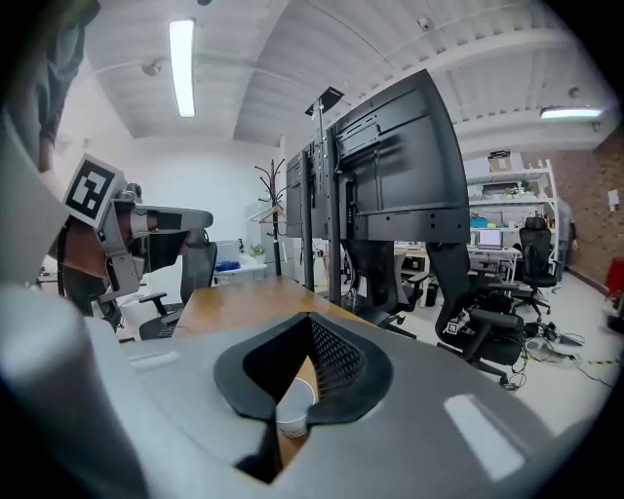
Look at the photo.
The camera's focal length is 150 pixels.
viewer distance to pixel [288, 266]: 2063 mm
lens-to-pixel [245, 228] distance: 2149 mm
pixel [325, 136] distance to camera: 548 mm
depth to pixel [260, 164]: 2298 mm
